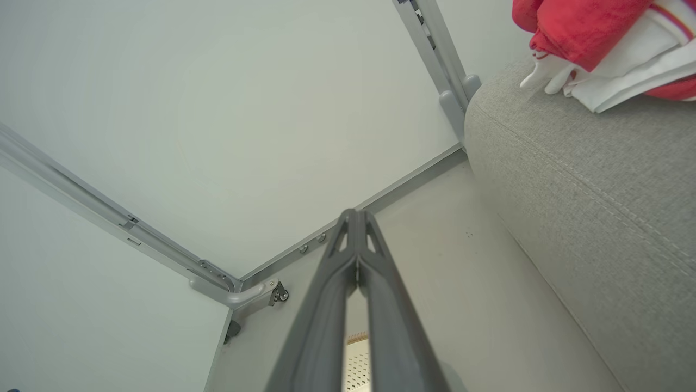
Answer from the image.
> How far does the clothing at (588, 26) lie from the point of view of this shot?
Close to 179 millimeters.
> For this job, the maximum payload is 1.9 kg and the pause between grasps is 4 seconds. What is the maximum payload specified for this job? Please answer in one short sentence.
The maximum payload is 1.9 kg.
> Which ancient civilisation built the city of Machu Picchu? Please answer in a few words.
The Inca civilisation
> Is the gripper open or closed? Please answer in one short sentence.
The gripper is closed.
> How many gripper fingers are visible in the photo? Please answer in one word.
Two
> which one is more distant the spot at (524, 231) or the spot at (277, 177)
It would be the spot at (277, 177).
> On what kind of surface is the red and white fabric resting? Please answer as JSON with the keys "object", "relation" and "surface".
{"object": "red and white fabric", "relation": "on", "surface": "grey upholstered surface"}
